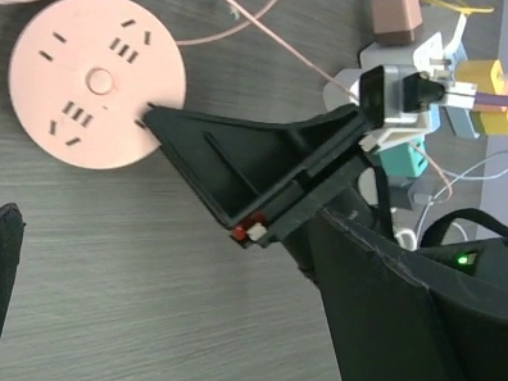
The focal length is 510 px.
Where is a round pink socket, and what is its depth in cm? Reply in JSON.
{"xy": [94, 59], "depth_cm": 28.2}
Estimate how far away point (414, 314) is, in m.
0.087
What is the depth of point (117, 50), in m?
0.285
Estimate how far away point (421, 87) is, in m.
0.300
